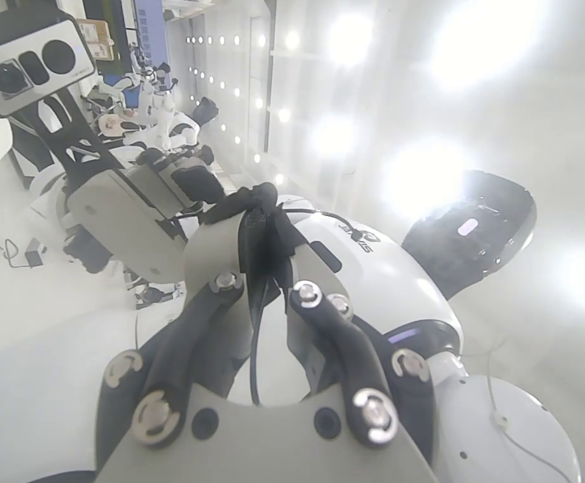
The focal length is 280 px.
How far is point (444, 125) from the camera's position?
11.332 ft

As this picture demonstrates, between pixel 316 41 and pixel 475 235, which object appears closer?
pixel 475 235

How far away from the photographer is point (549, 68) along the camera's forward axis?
2732 millimetres

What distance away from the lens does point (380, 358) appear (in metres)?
0.079

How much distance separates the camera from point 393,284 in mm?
387

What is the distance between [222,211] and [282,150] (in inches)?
226.47

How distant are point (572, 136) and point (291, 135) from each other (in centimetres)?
382.9

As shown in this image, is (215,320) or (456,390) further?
(456,390)

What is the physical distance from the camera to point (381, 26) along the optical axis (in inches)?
144.09

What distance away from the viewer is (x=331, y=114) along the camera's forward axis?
4518 millimetres

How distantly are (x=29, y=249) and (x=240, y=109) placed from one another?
5292mm

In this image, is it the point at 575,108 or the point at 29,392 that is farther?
the point at 575,108

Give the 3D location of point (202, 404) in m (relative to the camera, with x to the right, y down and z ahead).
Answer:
(-0.021, 0.036, 0.065)

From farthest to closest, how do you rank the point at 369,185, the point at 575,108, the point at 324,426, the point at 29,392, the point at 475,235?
the point at 369,185, the point at 575,108, the point at 475,235, the point at 29,392, the point at 324,426

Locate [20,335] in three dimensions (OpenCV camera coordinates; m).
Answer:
(-1.679, 0.568, 1.677)

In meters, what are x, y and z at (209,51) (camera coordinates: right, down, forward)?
(-1.947, -4.434, 6.162)

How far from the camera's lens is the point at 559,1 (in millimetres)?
2591

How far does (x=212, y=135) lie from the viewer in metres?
6.837

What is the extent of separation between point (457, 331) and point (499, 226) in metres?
0.217

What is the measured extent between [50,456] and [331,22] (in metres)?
5.343

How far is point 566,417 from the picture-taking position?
10.845 ft

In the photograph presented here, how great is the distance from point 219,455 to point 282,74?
6053 mm

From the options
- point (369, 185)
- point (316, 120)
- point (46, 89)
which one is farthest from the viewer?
point (316, 120)
